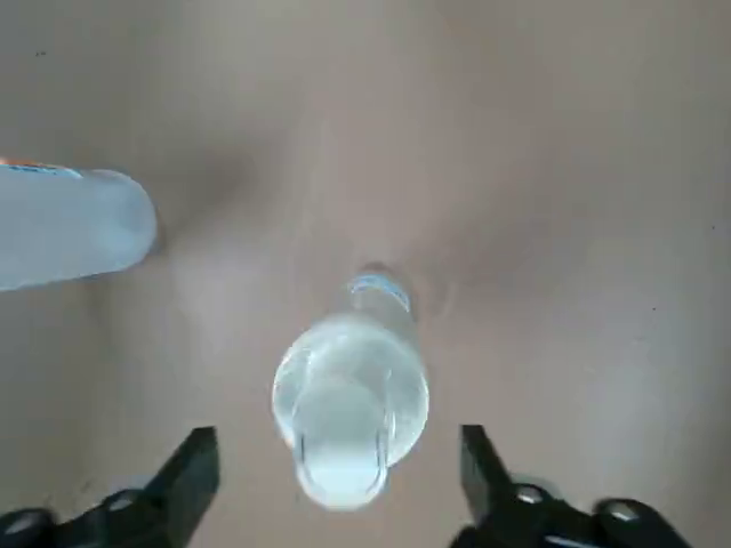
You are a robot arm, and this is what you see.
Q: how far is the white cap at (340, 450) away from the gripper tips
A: It measures 0.007 meters.
